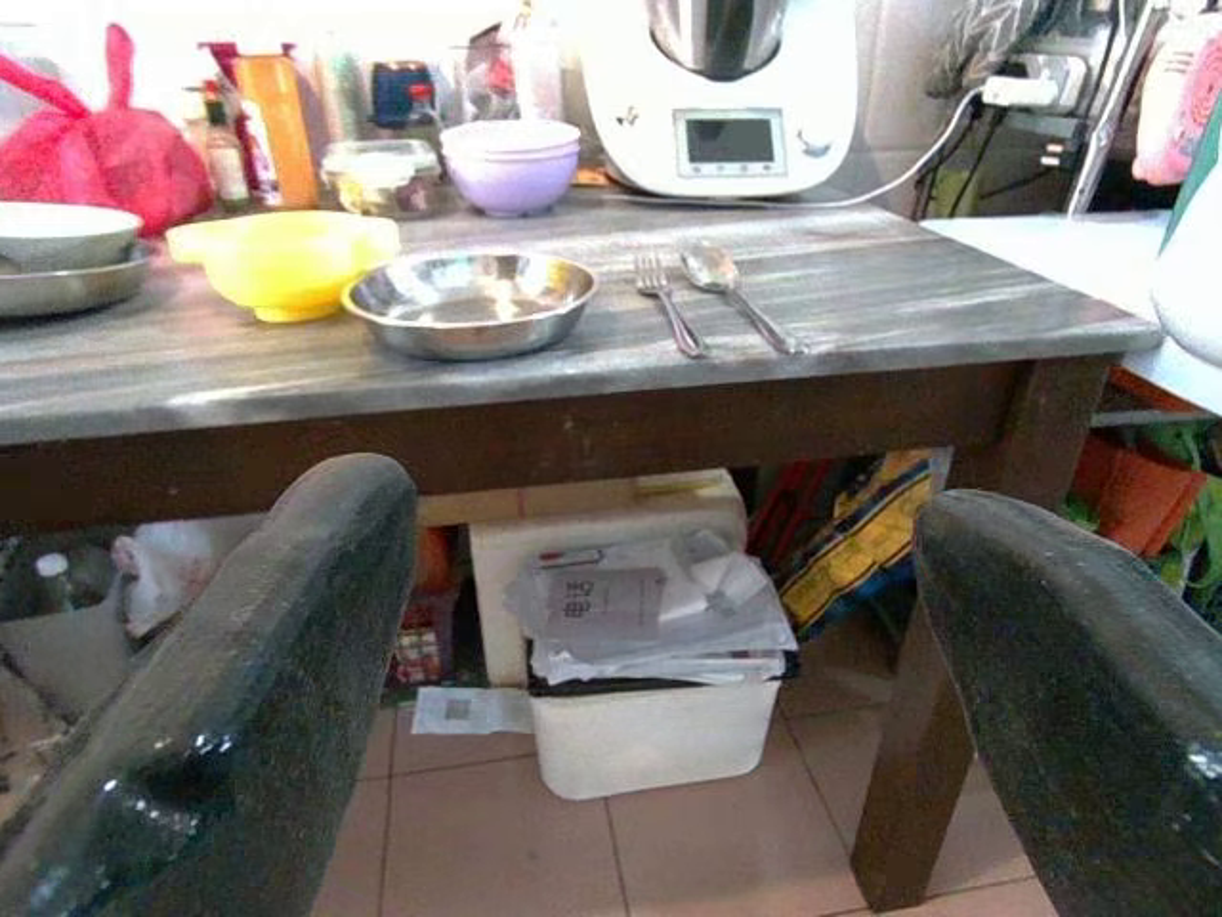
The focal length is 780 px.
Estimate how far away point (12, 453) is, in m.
0.428
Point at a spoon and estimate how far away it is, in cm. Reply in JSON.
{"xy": [711, 268], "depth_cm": 57.9}
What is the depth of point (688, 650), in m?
0.903
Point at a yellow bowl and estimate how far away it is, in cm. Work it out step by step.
Pixel: (287, 266)
Edge pixels: (206, 275), (393, 256)
Apparent size = √((393 − 206)² + (275 − 256)²) = 188 px
Real size ≈ 11.9 cm
Depth = focal length × real size ÷ apparent size = 780 × 11.9 ÷ 188 = 49.4 cm
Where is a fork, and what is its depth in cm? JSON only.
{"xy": [652, 272], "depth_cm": 61.7}
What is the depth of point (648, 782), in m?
1.022
